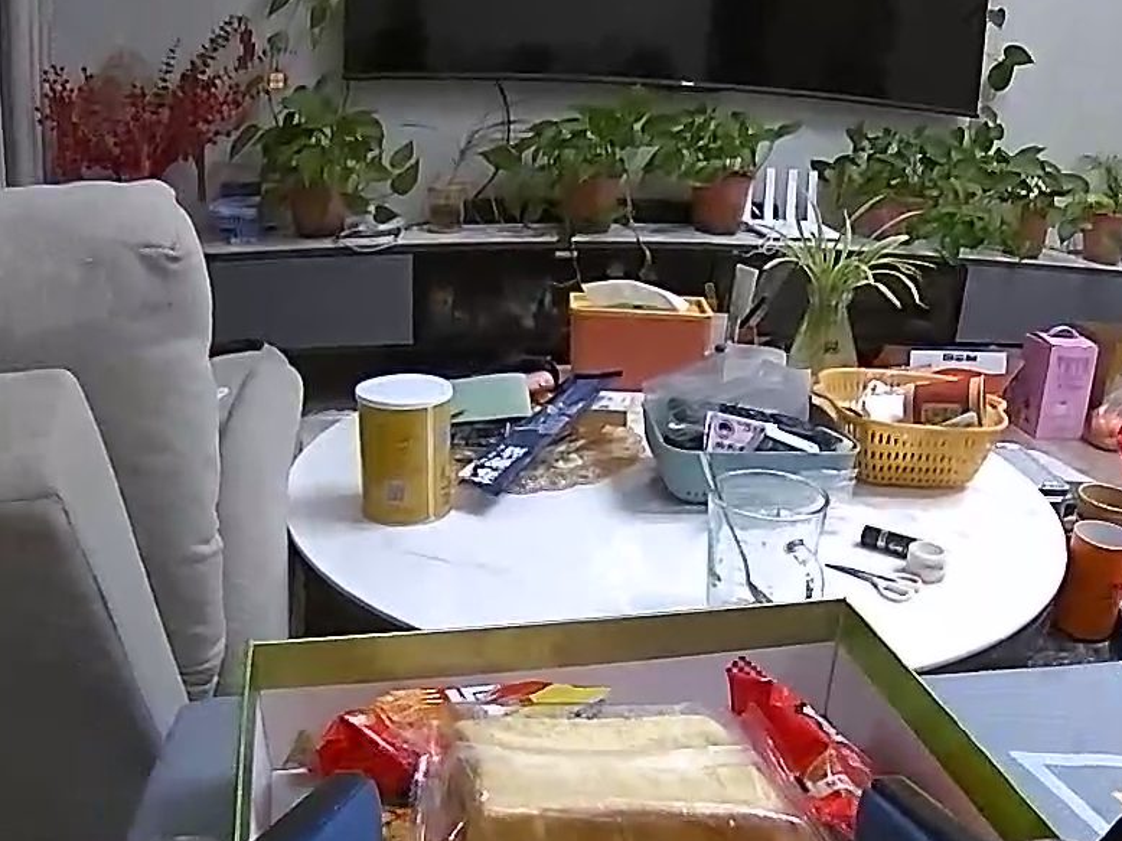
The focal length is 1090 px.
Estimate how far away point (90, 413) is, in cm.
45.0
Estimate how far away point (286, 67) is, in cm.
218.9
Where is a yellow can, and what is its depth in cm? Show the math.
Location: (398, 413)
Edges: (360, 450), (450, 448)
Apparent size = sqrt((450 - 360)^2 + (450 - 448)^2) = 90 px
True size ≈ 7.8 cm
Depth = focal length * true size / apparent size = 1090 * 7.8 / 90 = 94.5 cm
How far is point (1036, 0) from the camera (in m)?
2.47
